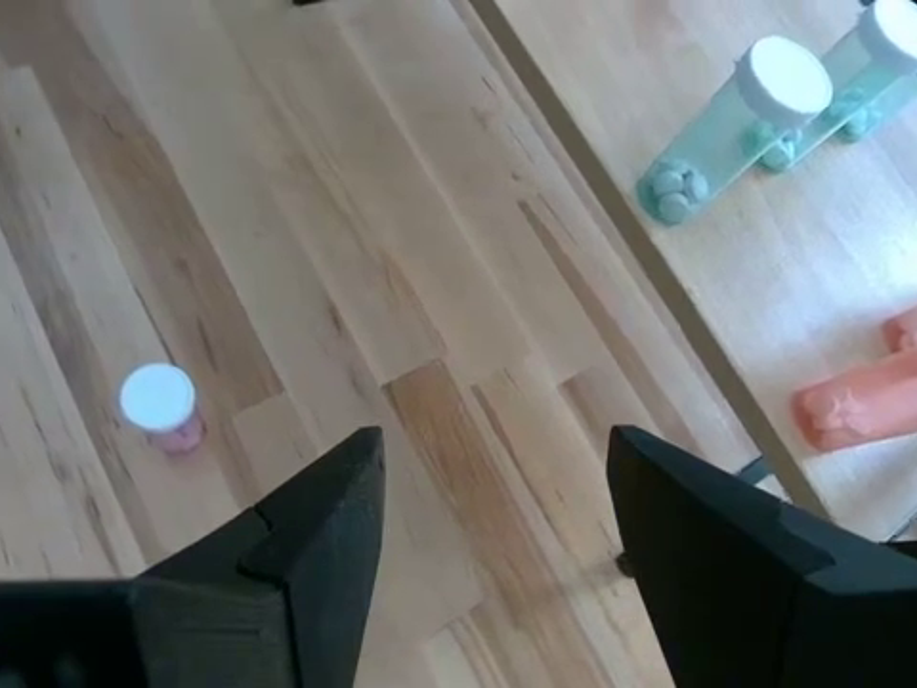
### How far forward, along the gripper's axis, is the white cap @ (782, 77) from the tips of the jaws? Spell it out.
Eighty-four millimetres

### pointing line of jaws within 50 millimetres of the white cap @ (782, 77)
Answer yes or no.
No

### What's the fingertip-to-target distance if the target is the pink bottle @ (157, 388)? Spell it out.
One hundred seventy-eight millimetres

